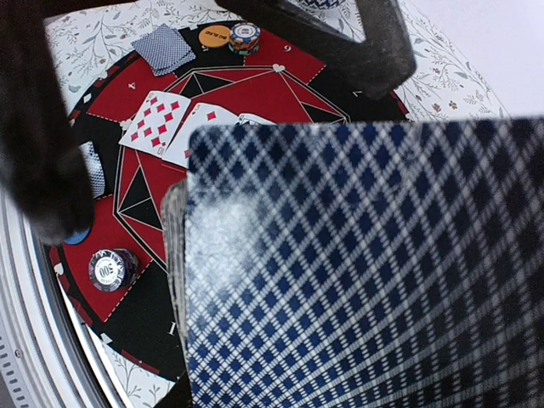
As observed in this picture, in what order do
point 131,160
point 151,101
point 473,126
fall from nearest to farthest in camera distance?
point 473,126 < point 131,160 < point 151,101

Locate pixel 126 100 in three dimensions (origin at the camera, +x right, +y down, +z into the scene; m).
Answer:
(-0.189, -0.130, 0.323)

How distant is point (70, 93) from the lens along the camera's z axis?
32.4 cm

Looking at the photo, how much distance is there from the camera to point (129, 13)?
381 mm

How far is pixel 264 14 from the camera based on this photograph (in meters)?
0.082

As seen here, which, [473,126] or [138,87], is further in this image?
[138,87]

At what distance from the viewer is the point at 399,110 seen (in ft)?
1.164

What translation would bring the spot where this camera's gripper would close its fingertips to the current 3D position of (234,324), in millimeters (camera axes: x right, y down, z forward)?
(-8, -31, -45)

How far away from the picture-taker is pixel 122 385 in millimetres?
228

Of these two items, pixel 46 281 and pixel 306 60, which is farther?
pixel 306 60

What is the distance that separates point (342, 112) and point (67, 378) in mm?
454

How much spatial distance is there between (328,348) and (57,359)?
13.46 inches

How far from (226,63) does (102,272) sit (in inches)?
11.55

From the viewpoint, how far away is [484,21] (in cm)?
34.8

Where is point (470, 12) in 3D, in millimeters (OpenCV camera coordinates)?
(357, -345, 361)

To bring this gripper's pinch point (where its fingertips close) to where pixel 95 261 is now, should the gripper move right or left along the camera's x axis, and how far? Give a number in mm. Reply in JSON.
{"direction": "left", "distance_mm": 169}

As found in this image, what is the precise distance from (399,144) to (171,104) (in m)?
0.335

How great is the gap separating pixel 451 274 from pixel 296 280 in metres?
0.024

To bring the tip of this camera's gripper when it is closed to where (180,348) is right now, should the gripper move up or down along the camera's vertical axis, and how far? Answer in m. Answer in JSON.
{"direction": "down", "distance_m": 0.090}

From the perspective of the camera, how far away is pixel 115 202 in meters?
0.284

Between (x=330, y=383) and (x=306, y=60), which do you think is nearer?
(x=330, y=383)

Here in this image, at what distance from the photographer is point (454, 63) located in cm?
41.2

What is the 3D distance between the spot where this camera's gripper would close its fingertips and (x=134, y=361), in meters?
0.228

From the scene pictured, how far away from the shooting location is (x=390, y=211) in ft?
0.127

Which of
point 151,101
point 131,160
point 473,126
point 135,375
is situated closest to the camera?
point 473,126

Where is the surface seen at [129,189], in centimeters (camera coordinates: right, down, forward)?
(-15.7, -1.4, 29.0)

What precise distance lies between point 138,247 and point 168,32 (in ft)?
0.996
